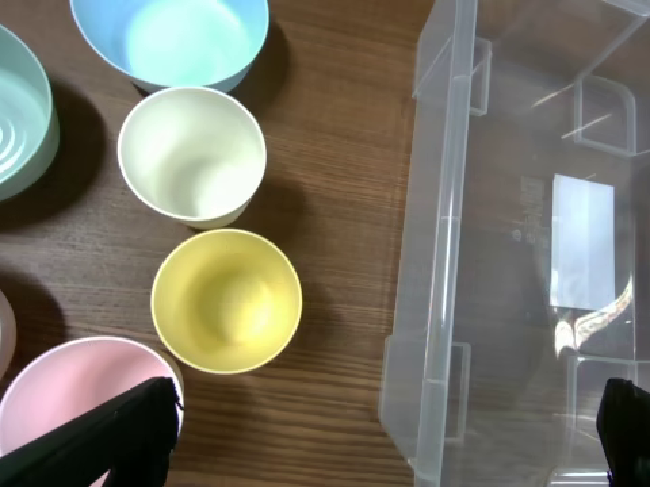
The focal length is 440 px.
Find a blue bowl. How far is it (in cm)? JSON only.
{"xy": [180, 42], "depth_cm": 32.8}
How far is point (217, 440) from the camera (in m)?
0.29
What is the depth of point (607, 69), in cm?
43.8
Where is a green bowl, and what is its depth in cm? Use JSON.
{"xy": [6, 114], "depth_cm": 28.5}
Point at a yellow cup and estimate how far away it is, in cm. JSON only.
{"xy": [225, 288], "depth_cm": 30.6}
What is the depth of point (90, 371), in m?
0.24
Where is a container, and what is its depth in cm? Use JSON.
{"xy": [581, 92], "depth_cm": 43.4}
